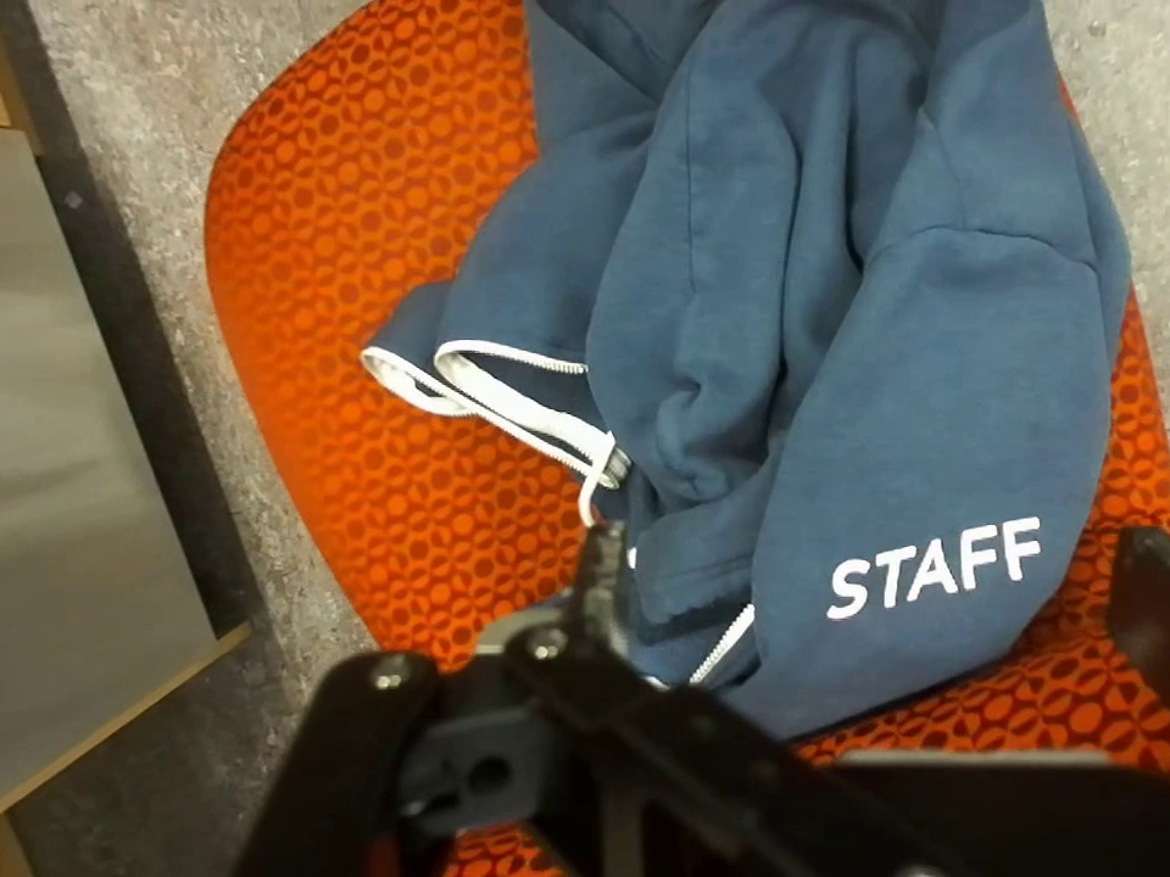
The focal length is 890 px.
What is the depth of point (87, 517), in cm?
92.6
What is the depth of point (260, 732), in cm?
122.7
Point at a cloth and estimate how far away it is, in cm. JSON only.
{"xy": [773, 312], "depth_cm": 40.0}
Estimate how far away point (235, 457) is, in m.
1.117
